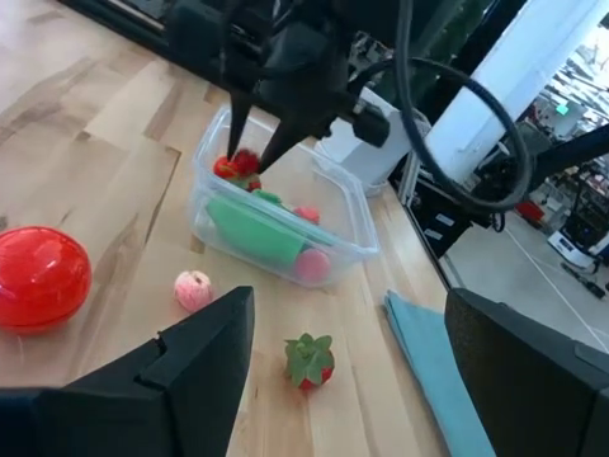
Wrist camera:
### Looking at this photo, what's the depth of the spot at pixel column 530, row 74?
The distance between the camera and the spot at pixel column 530, row 74 comes out to 328.0 centimetres.

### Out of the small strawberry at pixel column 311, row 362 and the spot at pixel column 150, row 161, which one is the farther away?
In this photo, of the small strawberry at pixel column 311, row 362 and the spot at pixel column 150, row 161, the more distant one is the spot at pixel column 150, row 161.

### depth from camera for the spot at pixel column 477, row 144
In camera coordinates, the spot at pixel column 477, row 144 has a depth of 330.6 centimetres.

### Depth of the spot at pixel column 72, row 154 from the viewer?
The range from the camera to the spot at pixel column 72, row 154 is 35.5 centimetres.

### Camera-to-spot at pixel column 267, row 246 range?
In camera coordinates, the spot at pixel column 267, row 246 has a depth of 35.2 centimetres.

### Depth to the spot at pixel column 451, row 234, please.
Seen from the camera, the spot at pixel column 451, row 234 lies at a depth of 96.9 centimetres.

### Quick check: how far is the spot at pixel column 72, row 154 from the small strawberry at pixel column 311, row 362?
The spot at pixel column 72, row 154 and the small strawberry at pixel column 311, row 362 are 26.6 centimetres apart.

